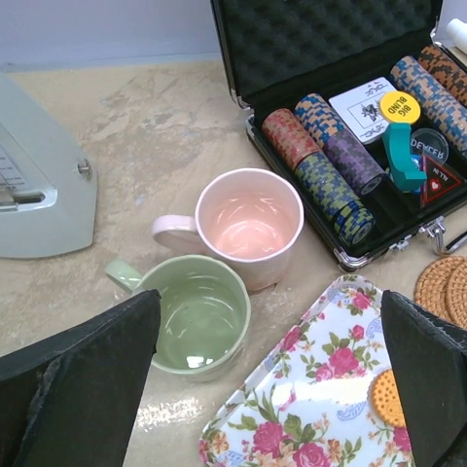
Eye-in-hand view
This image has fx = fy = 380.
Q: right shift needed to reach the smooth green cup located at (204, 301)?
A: no
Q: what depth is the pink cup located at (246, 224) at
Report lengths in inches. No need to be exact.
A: 15 inches
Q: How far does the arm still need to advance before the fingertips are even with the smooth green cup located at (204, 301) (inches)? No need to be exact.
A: 4 inches
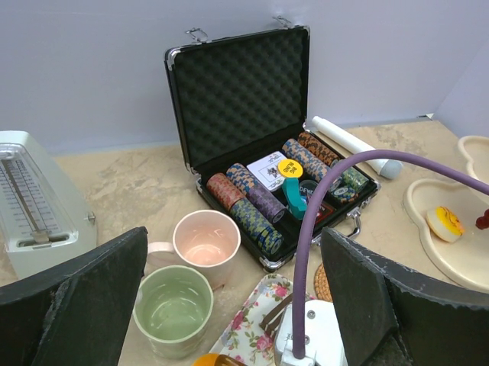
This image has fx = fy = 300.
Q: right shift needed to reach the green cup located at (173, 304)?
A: no
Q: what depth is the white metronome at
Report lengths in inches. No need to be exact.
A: 14 inches
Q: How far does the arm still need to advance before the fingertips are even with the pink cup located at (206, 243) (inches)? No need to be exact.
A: 6 inches
